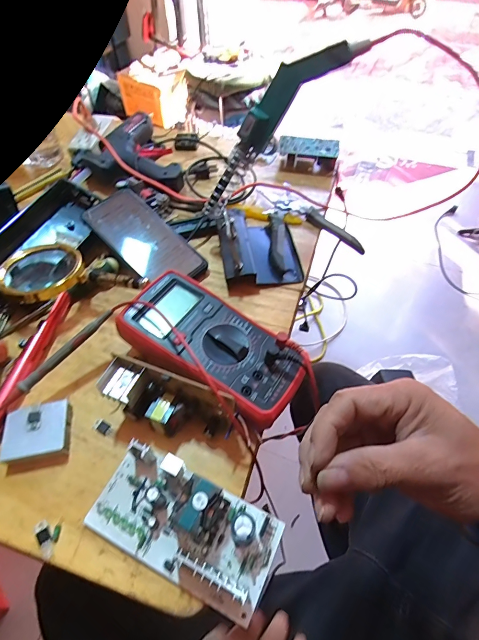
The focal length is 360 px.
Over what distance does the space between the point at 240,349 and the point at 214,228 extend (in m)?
0.218

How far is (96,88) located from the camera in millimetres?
1448

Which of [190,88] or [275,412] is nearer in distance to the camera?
[275,412]

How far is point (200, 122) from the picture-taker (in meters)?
1.238

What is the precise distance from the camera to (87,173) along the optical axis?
1.787ft

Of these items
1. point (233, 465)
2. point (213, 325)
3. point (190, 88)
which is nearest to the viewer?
point (233, 465)

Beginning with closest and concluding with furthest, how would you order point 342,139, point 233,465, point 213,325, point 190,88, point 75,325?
1. point 233,465
2. point 213,325
3. point 75,325
4. point 190,88
5. point 342,139

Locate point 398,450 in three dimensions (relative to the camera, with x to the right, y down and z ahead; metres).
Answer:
(0.095, 0.078, 0.218)

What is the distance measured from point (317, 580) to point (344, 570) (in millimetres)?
28

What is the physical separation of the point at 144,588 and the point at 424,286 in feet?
3.774

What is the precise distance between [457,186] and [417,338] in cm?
95.1

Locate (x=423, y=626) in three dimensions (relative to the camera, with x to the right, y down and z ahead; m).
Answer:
(0.167, 0.277, 0.330)

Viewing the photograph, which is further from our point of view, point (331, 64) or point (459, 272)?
point (459, 272)

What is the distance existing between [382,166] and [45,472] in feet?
5.535

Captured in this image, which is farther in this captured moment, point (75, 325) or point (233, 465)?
point (75, 325)

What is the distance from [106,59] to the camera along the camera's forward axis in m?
1.531

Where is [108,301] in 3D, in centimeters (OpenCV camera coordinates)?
(-15.6, -2.3, 43.4)

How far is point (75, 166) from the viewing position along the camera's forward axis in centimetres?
56.6

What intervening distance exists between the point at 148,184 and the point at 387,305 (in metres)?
0.836

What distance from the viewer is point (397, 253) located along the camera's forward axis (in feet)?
4.081

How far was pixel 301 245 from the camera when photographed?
0.488 meters

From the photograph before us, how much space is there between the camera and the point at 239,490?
12.22 inches

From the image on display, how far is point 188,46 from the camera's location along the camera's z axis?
1.392 metres
